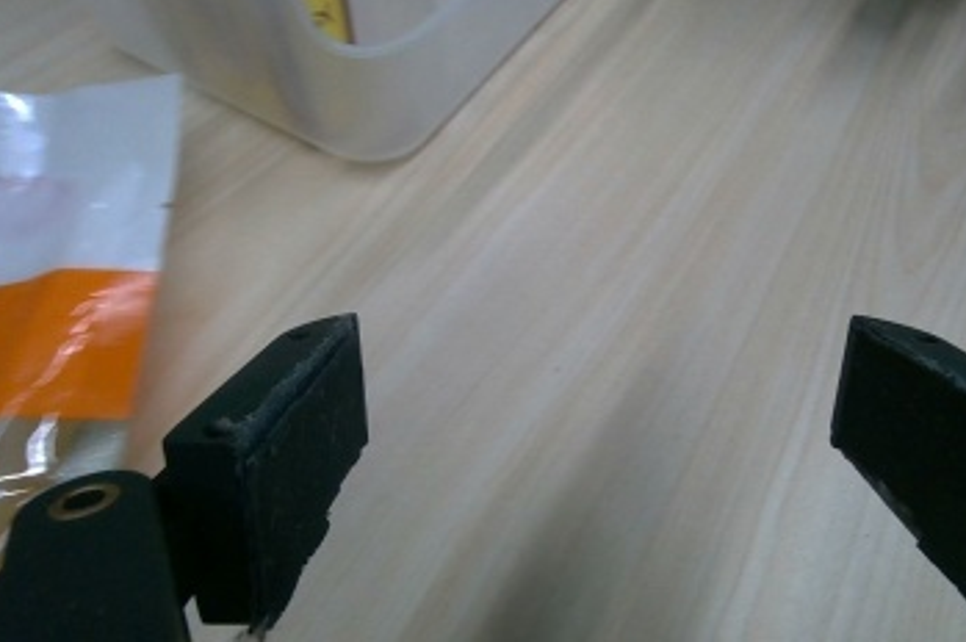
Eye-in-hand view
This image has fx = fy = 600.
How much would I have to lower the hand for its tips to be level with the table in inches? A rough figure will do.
2

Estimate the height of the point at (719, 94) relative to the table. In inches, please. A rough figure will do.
0

